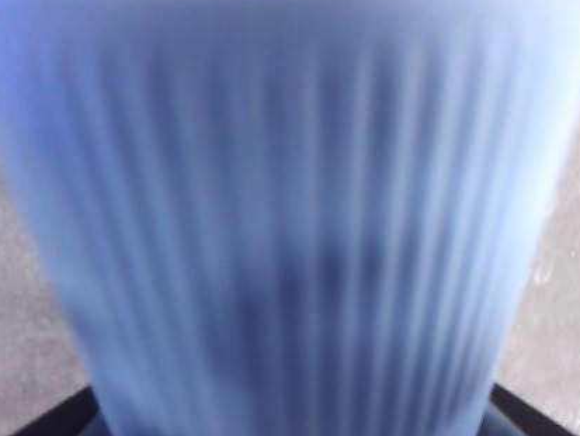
So is the cup at column 287, row 201 further from the camera than 10cm, would you say? (yes/no) no
Order the spot at column 25, row 225 and the spot at column 186, row 304 by distance to the camera: which is closest? Looks like the spot at column 186, row 304.
The spot at column 148, row 78 — depth in cm? About 6.4cm from the camera.
how far apart the cup at column 287, row 201 and the spot at column 378, row 145
Answer in cm. 1.2cm or so.
